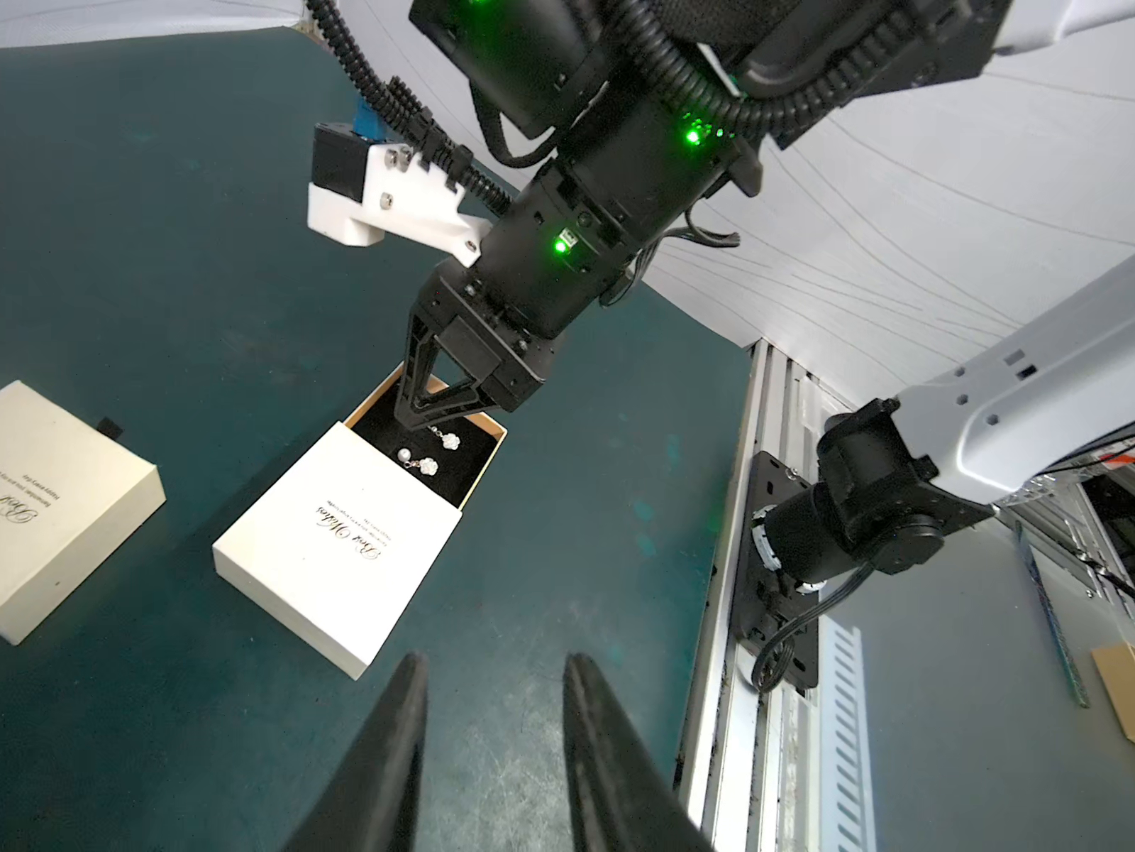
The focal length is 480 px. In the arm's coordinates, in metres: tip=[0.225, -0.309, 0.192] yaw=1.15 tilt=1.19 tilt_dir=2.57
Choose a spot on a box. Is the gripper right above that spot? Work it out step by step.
Box: pixel (332, 548)
Where the gripper would land: (360, 770)
Gap right in the image ≈ -0.035 m
Gap up in the image ≈ 0.082 m
Image right, in the arm's axes = (cos(yaw), sin(yaw)) = (cos(1.15), sin(1.15)) = (0.408, 0.913)
Image up, in the arm's axes = (-sin(yaw), cos(yaw)) = (-0.913, 0.408)
Move = gap right × image right + gap up × image up = -0.035 × (0.408, 0.913) + 0.082 × (-0.913, 0.408) = (-0.089, 0.002) m
Target = tip + move = (0.225, -0.309) + (-0.089, 0.002) = (0.136, -0.307) m
Length of the move = √((-0.089)² + 0.002²) = 0.089 m
Lined up (within 0.02 m)? 0.089 ≥ 0.02, so no
